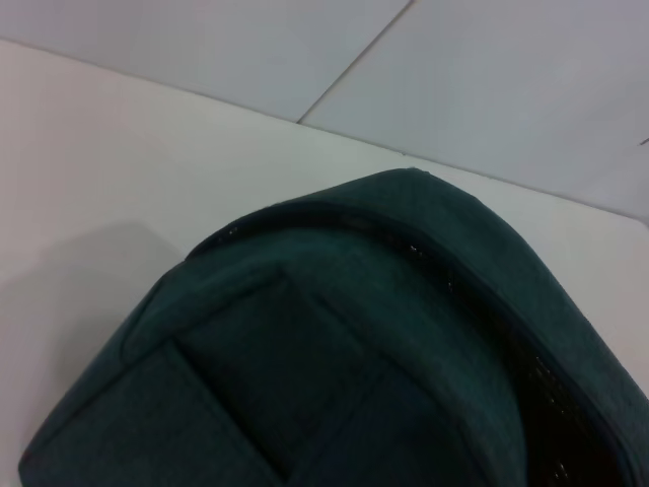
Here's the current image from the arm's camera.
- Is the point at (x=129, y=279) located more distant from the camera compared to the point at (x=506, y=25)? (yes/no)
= No.
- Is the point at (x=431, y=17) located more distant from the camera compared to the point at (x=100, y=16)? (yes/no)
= Yes.
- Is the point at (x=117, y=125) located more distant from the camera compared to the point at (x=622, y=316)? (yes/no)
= No.
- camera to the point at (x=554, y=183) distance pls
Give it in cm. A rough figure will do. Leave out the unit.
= 70
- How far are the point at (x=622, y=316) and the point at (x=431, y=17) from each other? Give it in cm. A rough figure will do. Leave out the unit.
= 45
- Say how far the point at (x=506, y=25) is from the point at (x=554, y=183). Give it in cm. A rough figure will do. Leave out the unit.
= 30
